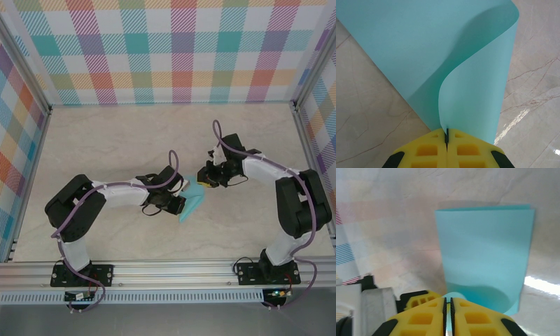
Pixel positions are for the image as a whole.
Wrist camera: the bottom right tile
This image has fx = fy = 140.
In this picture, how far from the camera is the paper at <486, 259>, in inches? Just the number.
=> 5.4
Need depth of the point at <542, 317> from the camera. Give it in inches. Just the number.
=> 4.6
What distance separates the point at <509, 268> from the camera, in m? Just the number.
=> 0.123
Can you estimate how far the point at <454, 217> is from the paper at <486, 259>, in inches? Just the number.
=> 2.2
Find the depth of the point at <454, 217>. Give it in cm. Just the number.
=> 14.8
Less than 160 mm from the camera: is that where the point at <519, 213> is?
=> yes
